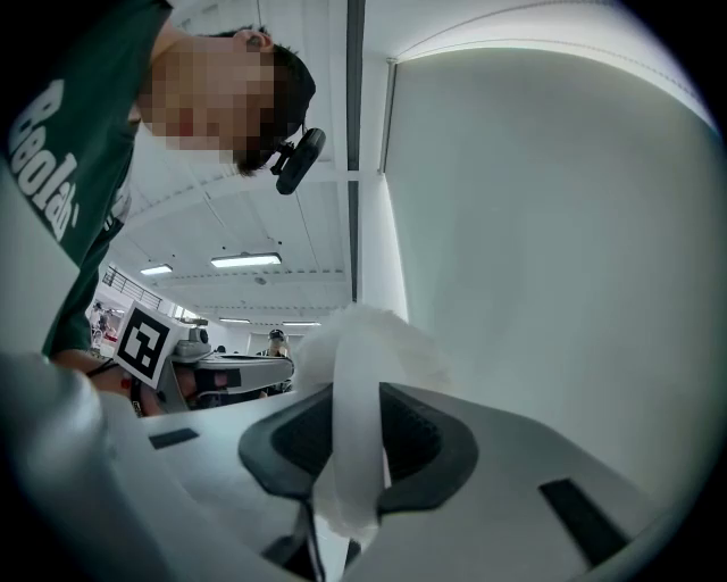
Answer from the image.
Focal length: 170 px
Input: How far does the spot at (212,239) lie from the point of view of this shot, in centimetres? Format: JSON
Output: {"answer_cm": 202.0}
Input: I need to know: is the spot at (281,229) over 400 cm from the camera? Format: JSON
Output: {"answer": false}
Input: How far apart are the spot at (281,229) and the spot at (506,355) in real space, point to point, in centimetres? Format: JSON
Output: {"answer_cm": 243.2}
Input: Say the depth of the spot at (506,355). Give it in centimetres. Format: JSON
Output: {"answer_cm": 18.1}
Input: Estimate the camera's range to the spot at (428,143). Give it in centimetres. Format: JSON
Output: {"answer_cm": 37.4}
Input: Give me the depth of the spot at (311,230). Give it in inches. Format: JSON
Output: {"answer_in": 82.8}
